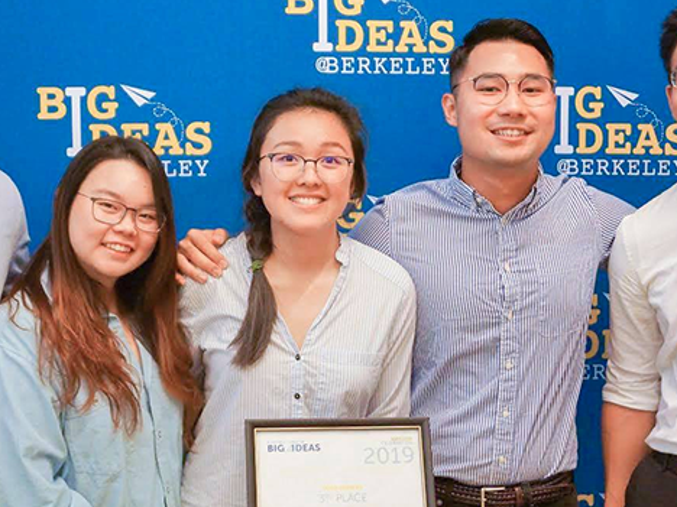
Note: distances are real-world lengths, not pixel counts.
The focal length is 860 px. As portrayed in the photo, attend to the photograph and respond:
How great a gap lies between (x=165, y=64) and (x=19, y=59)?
422 millimetres

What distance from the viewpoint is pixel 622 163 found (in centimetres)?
273

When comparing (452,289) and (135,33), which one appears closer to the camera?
(452,289)

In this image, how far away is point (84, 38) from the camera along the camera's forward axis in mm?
2479

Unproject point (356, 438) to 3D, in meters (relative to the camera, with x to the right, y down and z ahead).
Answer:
(0.04, 0.39, 1.79)

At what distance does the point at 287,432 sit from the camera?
5.77 ft

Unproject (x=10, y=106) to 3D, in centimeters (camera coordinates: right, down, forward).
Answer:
(-96, -43, 248)

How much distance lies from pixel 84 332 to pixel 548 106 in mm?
1215

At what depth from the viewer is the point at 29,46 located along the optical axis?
2462mm

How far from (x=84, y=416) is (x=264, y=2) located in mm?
1375

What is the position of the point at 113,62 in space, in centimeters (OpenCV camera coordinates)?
(-66, -56, 249)

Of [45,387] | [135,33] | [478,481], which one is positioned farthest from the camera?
[135,33]

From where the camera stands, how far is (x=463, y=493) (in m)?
2.05

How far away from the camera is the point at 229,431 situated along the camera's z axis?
1.86m

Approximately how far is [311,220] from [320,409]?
41 centimetres

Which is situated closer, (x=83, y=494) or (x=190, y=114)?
(x=83, y=494)

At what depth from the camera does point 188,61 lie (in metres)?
2.51

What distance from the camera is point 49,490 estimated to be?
64.1 inches

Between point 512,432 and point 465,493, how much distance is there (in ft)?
0.61

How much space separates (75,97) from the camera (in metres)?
2.49

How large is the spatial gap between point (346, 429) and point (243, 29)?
4.27 feet

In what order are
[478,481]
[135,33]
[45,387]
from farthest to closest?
1. [135,33]
2. [478,481]
3. [45,387]
